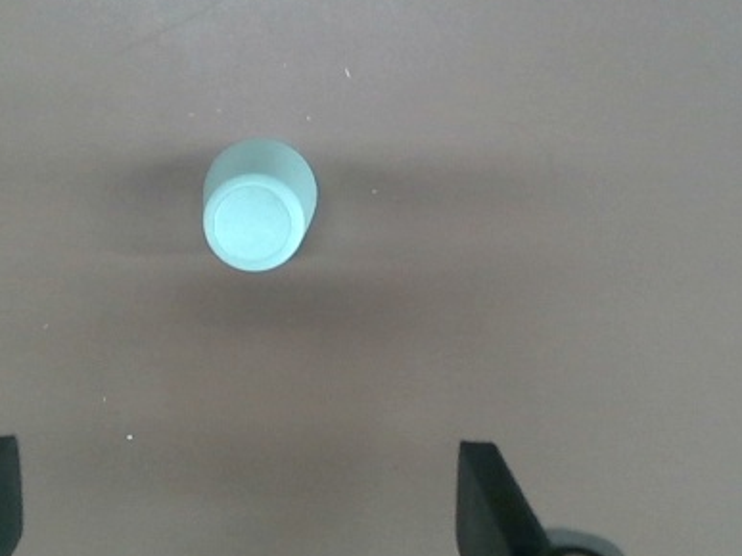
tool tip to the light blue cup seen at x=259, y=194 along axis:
9.9in
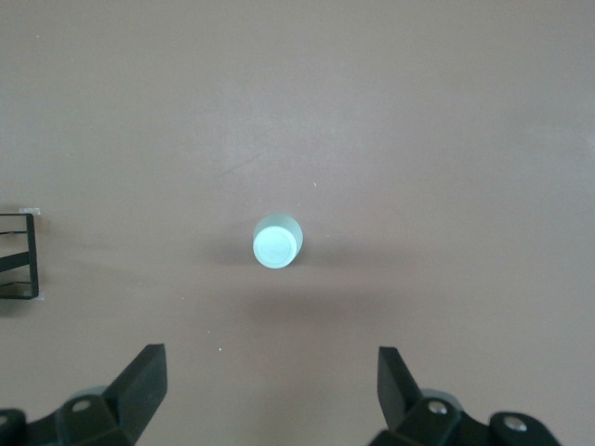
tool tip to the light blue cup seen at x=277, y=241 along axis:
11.9in
